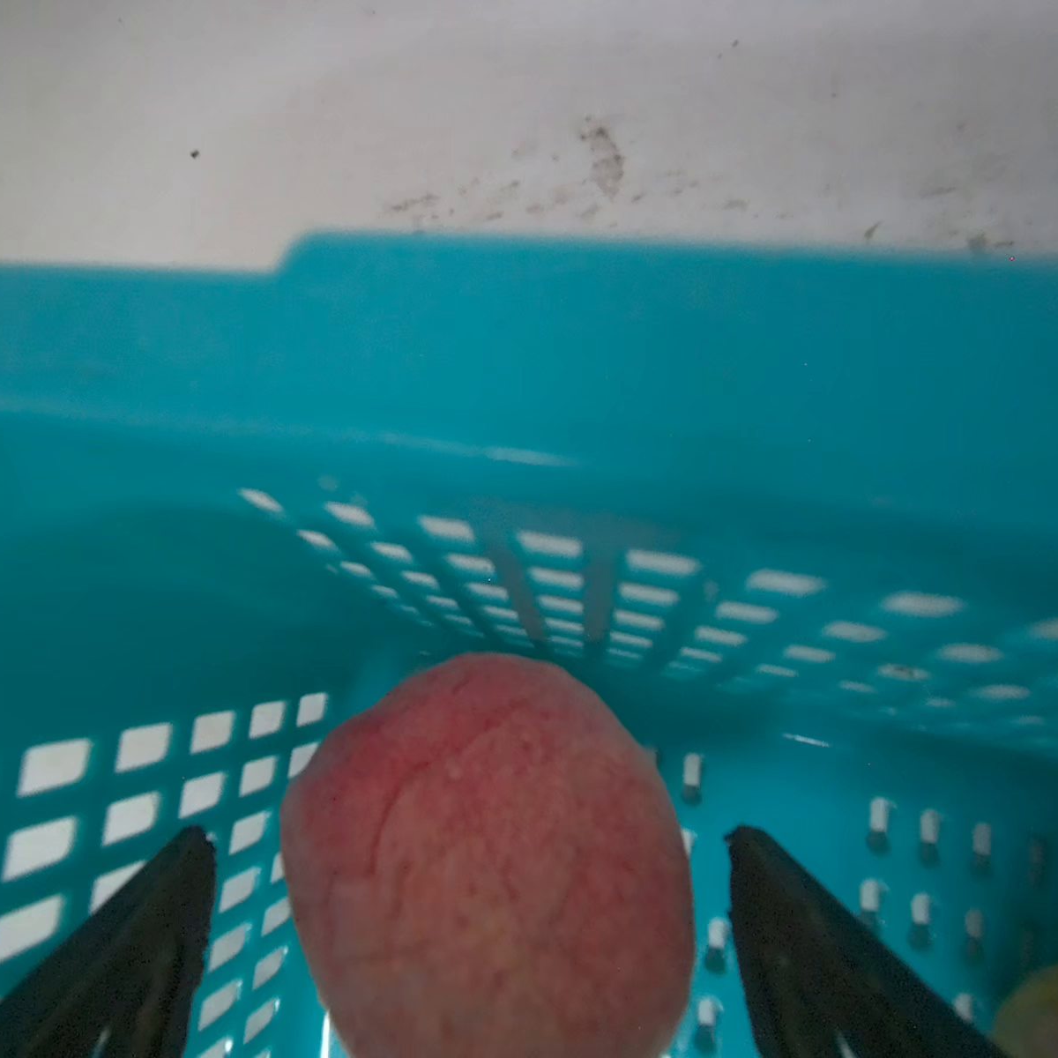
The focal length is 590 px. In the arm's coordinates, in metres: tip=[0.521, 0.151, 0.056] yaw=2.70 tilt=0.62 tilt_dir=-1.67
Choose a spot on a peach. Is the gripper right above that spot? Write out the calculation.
Peach: pixel (488, 870)
Where the gripper would land: (465, 863)
Gap right in the image ≈ 0.008 m
Gap up in the image ≈ 0.007 m
Image right, in the arm's axes = (cos(yaw), sin(yaw)) = (cos(2.70), sin(2.70)) = (-0.904, 0.427)
Image up, in the arm's axes = (-sin(yaw), cos(yaw)) = (-0.427, -0.904)
Move = gap right · image right + gap up · image up = 0.008 · (-0.904, 0.427) + 0.007 · (-0.427, -0.904) = (-0.010, -0.003) m
Target = tip + move = (0.521, 0.151) + (-0.010, -0.003) = (0.511, 0.148) m
Length of the move = √((-0.010)² + (-0.003)²) = 0.010 m
Lined up (within 0.02 m)? 0.010 < 0.02, so yes
